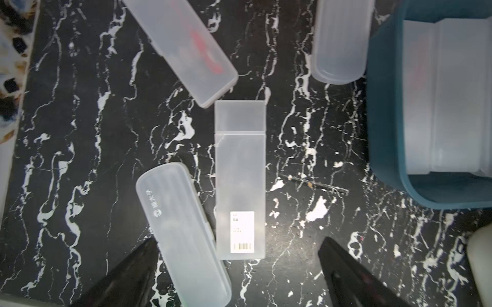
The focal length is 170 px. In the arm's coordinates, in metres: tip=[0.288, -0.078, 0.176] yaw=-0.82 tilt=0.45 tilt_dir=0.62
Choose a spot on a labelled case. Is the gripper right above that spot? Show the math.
Labelled case: at (239, 180)
Going straight down, the gripper lands at: (233, 186)
Gap right in the picture ≈ 0.009 m
Gap up in the picture ≈ 0.008 m
Picture right, in the arm's axes = (cos(yaw), sin(yaw)) = (cos(-0.82), sin(-0.82)) = (0.682, -0.731)
Picture up, in the arm's axes = (-sin(yaw), cos(yaw)) = (0.731, 0.682)
Move = gap right · picture right + gap up · picture up = 0.009 · (0.682, -0.731) + 0.008 · (0.731, 0.682) = (0.012, -0.001) m
Target = tip + move = (0.288, -0.078) + (0.012, -0.001) = (0.300, -0.079) m
Distance to move = √(0.012² + (-0.001)²) = 0.012 m
Lined up (within 0.02 m)? 0.012 < 0.02, so yes
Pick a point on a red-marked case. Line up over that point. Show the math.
Red-marked case: at (184, 47)
Going straight down, the gripper lands at: (233, 186)
Gap right in the picture ≈ -0.065 m
Gap up in the picture ≈ 0.175 m
Picture right, in the arm's axes = (cos(yaw), sin(yaw)) = (cos(-0.82), sin(-0.82)) = (0.682, -0.731)
Picture up, in the arm's axes = (-sin(yaw), cos(yaw)) = (0.731, 0.682)
Move = gap right · picture right + gap up · picture up = -0.065 · (0.682, -0.731) + 0.175 · (0.731, 0.682) = (0.084, 0.167) m
Target = tip + move = (0.288, -0.078) + (0.084, 0.167) = (0.372, 0.089) m
Distance to move = √(0.084² + 0.167²) = 0.187 m
Lined up before moving (within 0.02 m)? 0.187 ≥ 0.02, so no
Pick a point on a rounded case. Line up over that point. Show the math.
Rounded case: at (180, 231)
Going straight down, the gripper lands at: (233, 186)
Gap right in the picture ≈ -0.076 m
Gap up in the picture ≈ -0.062 m
Picture right, in the arm's axes = (cos(yaw), sin(yaw)) = (cos(-0.82), sin(-0.82)) = (0.682, -0.731)
Picture up, in the arm's axes = (-sin(yaw), cos(yaw)) = (0.731, 0.682)
Move = gap right · picture right + gap up · picture up = -0.076 · (0.682, -0.731) + (-0.062) · (0.731, 0.682) = (-0.097, 0.013) m
Target = tip + move = (0.288, -0.078) + (-0.097, 0.013) = (0.191, -0.065) m
Distance to move = √((-0.097)² + 0.013²) = 0.098 m
Lined up before moving (within 0.02 m)? 0.098 ≥ 0.02, so no
